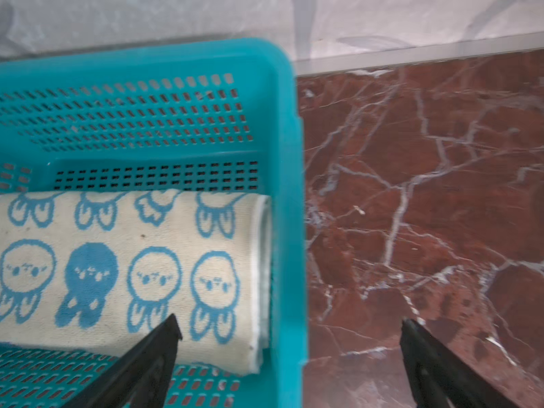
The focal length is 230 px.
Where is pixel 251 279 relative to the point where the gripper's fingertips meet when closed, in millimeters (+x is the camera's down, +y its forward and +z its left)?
(4, 85, 22)

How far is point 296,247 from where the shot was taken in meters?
0.14

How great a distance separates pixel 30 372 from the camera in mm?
208

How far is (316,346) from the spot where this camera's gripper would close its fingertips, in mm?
151

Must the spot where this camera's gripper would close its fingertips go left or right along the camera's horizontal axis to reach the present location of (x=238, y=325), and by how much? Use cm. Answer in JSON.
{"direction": "left", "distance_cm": 3.2}

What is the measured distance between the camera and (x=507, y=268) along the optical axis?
20.2 centimetres

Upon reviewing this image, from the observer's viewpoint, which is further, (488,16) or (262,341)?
(488,16)

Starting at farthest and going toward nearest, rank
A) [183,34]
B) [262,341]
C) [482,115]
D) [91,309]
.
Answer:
1. [183,34]
2. [482,115]
3. [91,309]
4. [262,341]

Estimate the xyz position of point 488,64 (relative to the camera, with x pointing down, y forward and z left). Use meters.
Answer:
(-0.148, 0.241, -0.245)

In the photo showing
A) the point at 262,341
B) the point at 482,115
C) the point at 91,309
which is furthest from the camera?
the point at 482,115

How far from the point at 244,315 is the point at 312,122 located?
0.657 ft

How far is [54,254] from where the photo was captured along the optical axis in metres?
0.23

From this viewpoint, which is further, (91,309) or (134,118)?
(134,118)

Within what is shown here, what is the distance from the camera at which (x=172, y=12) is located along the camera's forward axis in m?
0.25

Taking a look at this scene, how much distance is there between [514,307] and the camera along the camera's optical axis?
0.640ft

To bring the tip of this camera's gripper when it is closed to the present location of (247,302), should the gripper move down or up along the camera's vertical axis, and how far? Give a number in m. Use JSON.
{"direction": "down", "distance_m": 0.021}

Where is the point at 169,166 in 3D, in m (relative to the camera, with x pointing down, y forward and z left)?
(-0.041, 0.277, 0.119)

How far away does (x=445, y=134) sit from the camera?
0.23 metres

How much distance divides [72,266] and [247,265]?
6.53 inches

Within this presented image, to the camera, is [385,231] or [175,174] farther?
[175,174]

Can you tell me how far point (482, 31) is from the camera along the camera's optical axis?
259 millimetres

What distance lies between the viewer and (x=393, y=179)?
0.772 ft

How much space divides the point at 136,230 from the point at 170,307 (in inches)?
2.78

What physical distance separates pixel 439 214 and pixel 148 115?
0.30 meters

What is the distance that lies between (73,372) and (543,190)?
46.0cm

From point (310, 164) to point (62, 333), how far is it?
0.26 meters

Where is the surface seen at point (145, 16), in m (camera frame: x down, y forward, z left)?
(-0.187, 0.253, 0.133)
